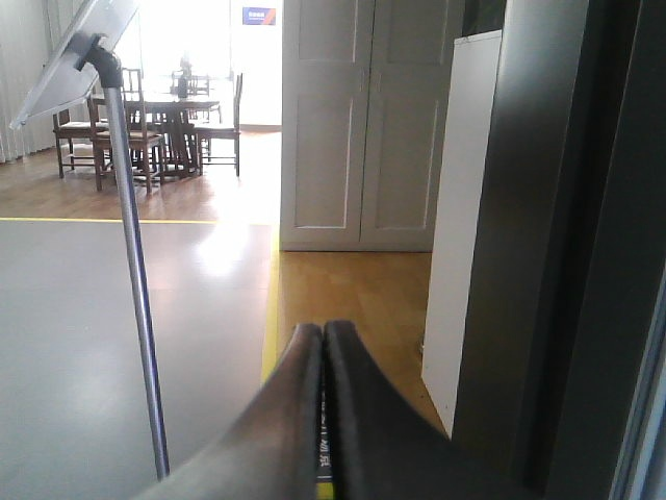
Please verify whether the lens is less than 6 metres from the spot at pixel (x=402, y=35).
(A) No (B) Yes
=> (B)
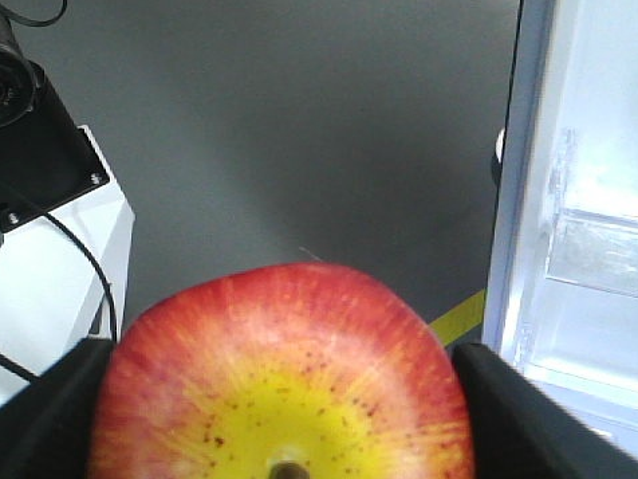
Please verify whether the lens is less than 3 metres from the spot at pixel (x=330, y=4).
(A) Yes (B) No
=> (A)
